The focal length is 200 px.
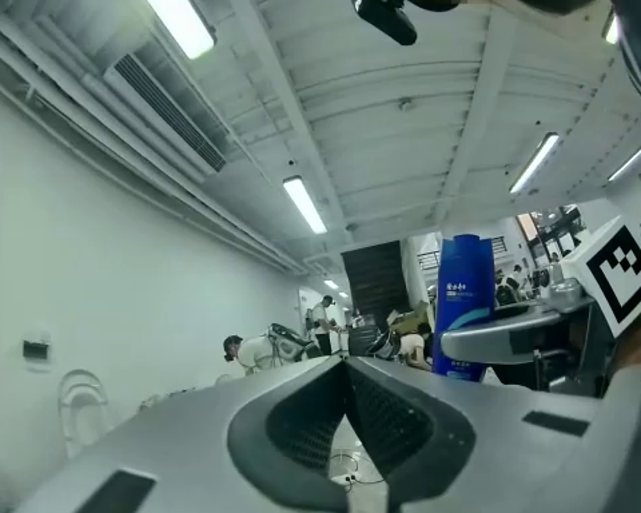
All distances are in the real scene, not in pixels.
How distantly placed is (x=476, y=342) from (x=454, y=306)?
1.84 inches

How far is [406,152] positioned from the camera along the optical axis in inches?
85.46

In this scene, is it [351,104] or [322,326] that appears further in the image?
[322,326]

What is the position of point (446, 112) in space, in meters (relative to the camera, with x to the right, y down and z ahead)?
(1.293, -1.541, 1.616)

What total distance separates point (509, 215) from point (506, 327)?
5.28 metres

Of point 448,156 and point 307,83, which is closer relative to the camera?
point 307,83

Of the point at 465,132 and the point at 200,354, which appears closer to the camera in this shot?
the point at 465,132

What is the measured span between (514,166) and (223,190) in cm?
443.4

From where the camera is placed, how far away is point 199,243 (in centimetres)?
250.7

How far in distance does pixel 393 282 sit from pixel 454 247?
5.10 meters

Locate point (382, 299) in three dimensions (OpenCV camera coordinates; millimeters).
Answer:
(1632, 1161, 5107)

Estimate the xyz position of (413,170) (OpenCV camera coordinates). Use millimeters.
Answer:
(1252, -1196, 2463)

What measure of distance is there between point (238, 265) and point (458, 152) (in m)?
3.62

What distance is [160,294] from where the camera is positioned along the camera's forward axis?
6.075 feet

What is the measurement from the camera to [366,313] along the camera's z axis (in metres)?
5.19

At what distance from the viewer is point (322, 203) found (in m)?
3.00

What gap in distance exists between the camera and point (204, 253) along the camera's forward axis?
2585 mm

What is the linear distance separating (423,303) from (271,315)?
115.80 inches

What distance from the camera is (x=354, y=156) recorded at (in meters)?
2.21

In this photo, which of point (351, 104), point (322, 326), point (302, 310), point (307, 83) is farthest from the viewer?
point (302, 310)

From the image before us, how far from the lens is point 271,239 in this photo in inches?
152.17

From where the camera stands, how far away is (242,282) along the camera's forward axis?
3.25 metres

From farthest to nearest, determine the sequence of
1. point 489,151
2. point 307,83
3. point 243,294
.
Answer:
point 243,294
point 489,151
point 307,83
